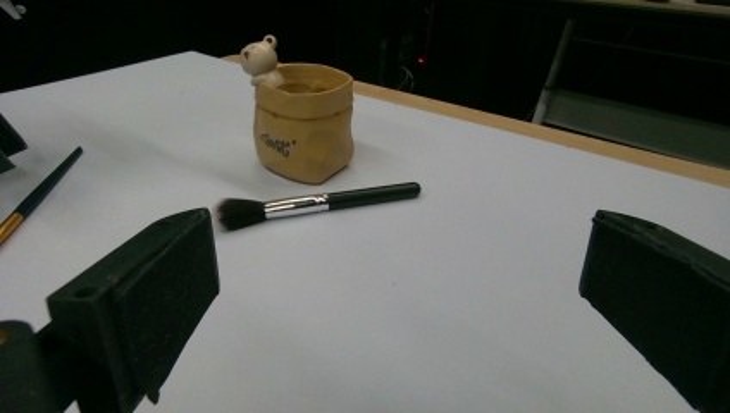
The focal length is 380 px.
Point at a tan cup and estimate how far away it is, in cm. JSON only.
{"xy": [303, 121], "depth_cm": 27.2}
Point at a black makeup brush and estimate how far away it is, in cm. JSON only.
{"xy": [319, 202], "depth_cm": 27.0}
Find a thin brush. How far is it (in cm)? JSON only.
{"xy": [38, 195], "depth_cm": 27.9}
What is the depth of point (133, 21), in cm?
97.0
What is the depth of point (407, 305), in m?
0.209
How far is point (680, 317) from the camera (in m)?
0.067
